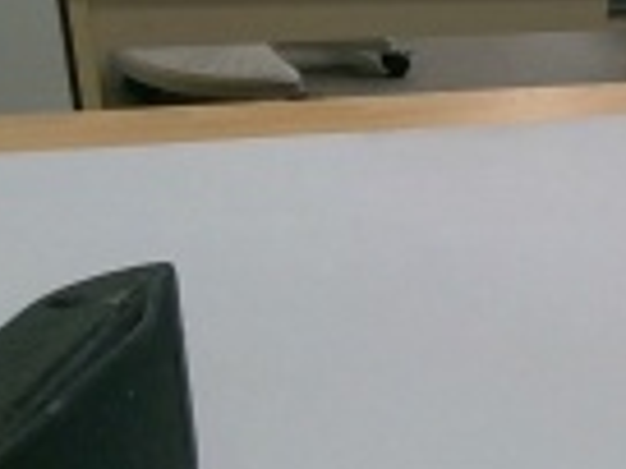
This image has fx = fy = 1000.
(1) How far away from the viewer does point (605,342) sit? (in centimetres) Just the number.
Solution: 29.5
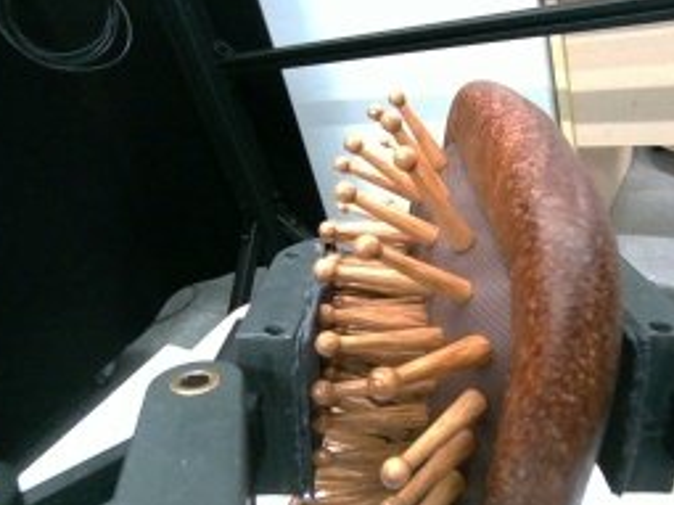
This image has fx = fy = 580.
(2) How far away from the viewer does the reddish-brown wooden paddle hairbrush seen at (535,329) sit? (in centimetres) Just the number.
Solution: 6.7
